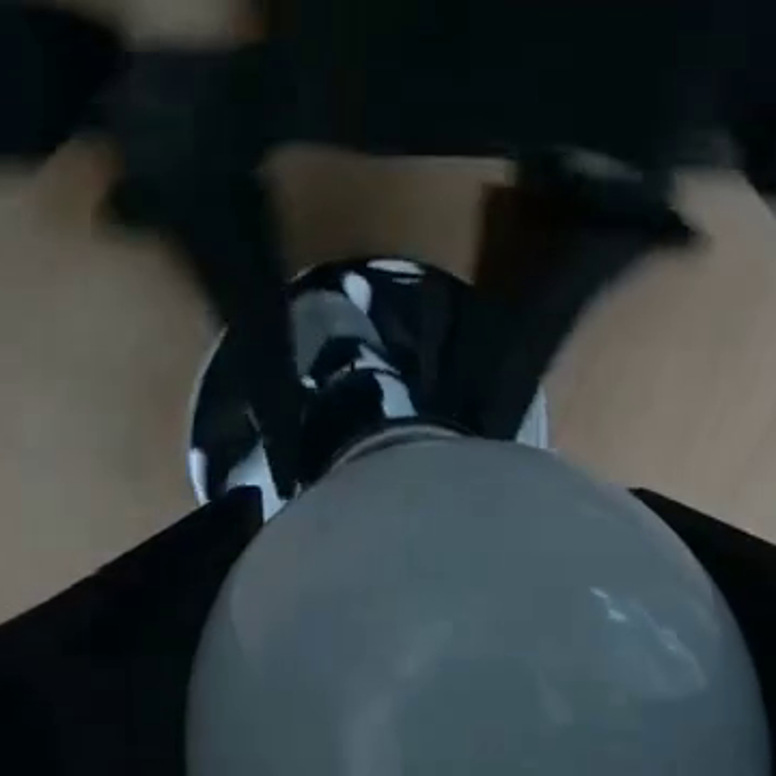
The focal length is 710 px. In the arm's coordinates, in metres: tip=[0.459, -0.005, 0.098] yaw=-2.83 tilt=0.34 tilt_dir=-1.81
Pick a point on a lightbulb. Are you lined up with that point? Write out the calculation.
Lightbulb: at (475, 615)
Where the gripper would land: (440, 511)
Error right in the image ~ -0.009 m (measured parallel to the ground, though from here the point appears right of the landing spot)
Error up in the image ~ 0.001 m
Image right, in the arm's axes = (cos(yaw), sin(yaw)) = (cos(-2.83), sin(-2.83)) = (-0.952, -0.307)
Image up, in the arm's axes = (-sin(yaw), cos(yaw)) = (0.307, -0.952)
Move = error right * image right + error up * image up = -0.009 * (-0.952, -0.307) + 0.001 * (0.307, -0.952) = (0.009, 0.002) m
Goal = tip + move = (0.459, -0.005) + (0.009, 0.002) = (0.468, -0.003) m
Length of the move = sqrt(0.009**2 + 0.002**2) = 0.009 m
Lined up (within 0.02 m)? 0.009 < 0.02, so yes
